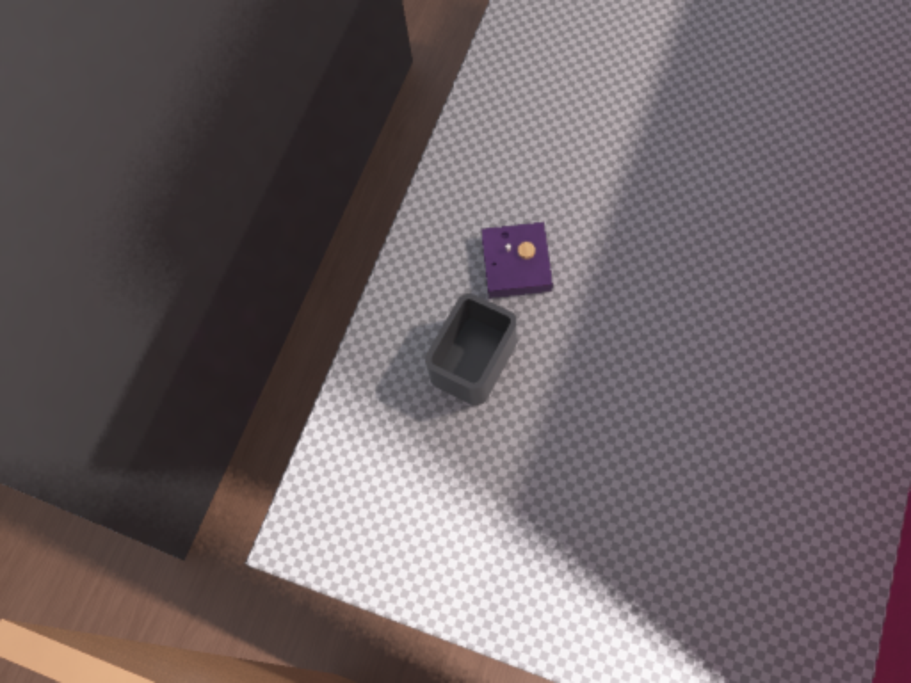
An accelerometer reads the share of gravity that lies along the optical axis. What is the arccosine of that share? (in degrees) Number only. 22
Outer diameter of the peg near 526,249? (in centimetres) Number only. 1.8
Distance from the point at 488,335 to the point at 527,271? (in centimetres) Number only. 8.5
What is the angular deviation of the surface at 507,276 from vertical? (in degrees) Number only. 90
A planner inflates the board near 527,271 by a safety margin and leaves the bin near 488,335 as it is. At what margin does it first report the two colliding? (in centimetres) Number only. 2.4
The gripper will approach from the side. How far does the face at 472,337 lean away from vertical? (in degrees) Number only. 89
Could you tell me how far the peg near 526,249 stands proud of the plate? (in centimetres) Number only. 0.6
